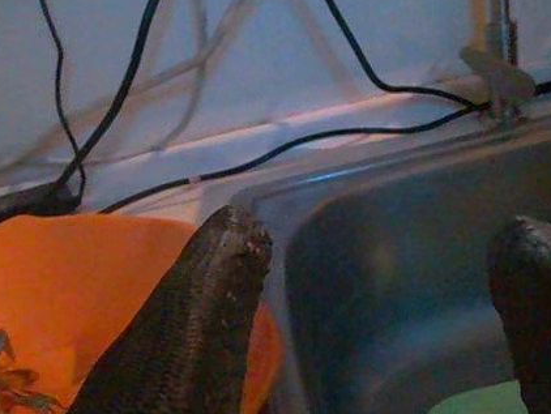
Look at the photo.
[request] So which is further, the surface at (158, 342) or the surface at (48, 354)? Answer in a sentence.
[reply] In terms of distance to the camera, between the surface at (158, 342) and the surface at (48, 354) the larger belongs to the surface at (48, 354).
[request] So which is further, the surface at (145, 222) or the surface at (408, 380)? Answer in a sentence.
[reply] In terms of distance to the camera, between the surface at (145, 222) and the surface at (408, 380) the larger belongs to the surface at (408, 380).
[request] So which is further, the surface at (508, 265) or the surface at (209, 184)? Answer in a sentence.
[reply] In terms of distance to the camera, between the surface at (508, 265) and the surface at (209, 184) the larger belongs to the surface at (209, 184).
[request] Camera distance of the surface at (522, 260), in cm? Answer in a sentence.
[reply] The distance from the camera to the surface at (522, 260) comes out to 8.4 centimeters.
